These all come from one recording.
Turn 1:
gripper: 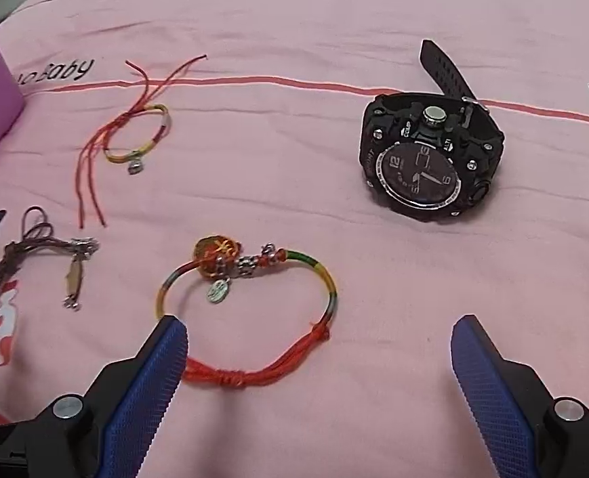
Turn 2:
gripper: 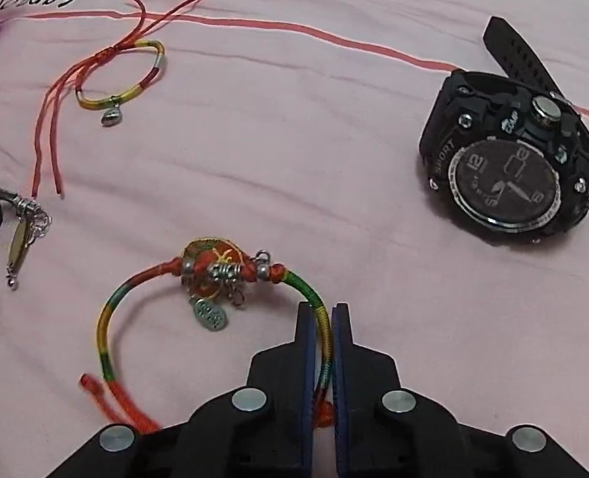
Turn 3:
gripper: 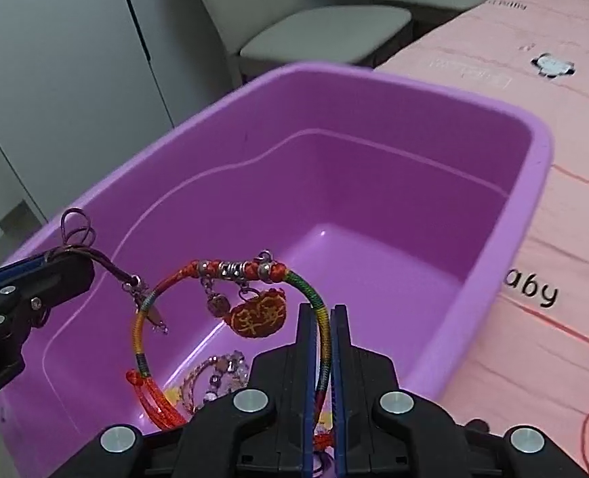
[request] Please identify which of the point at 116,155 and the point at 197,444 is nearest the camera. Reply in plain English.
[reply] From the camera's viewpoint, the closer of the point at 116,155 and the point at 197,444 is the point at 197,444.
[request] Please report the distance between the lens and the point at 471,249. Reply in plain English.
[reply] Relative to the camera, the point at 471,249 sits at a depth of 0.341 m.
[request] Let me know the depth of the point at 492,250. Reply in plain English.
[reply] Looking through the camera, the point at 492,250 is about 0.176 m away.
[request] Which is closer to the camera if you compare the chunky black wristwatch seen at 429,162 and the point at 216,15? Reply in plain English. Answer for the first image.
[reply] Of the chunky black wristwatch seen at 429,162 and the point at 216,15, the camera is closer to the chunky black wristwatch seen at 429,162.
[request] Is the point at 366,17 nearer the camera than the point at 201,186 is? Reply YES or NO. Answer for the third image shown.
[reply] NO
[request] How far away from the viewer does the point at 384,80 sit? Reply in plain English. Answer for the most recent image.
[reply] The distance from the camera to the point at 384,80 comes out to 0.312 m.
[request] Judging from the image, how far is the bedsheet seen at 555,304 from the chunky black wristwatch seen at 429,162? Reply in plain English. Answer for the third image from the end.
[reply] In the real scene, the bedsheet seen at 555,304 and the chunky black wristwatch seen at 429,162 are separated by 0.080 m, point to point.
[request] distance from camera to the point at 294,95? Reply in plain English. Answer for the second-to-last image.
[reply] The depth of the point at 294,95 is 0.166 m.
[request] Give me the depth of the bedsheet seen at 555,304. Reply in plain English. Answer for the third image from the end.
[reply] From the lens, the bedsheet seen at 555,304 is about 0.145 m away.
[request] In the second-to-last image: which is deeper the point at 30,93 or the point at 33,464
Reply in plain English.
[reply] Ranking the point at 30,93 and the point at 33,464 by depth, the farther comes out as the point at 30,93.
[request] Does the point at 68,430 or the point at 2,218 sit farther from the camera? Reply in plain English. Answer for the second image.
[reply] Ranking the point at 68,430 and the point at 2,218 by depth, the farther comes out as the point at 2,218.
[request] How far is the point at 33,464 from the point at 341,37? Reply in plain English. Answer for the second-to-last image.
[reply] Measured in 3D, the distance from the point at 33,464 to the point at 341,37 is 0.220 m.
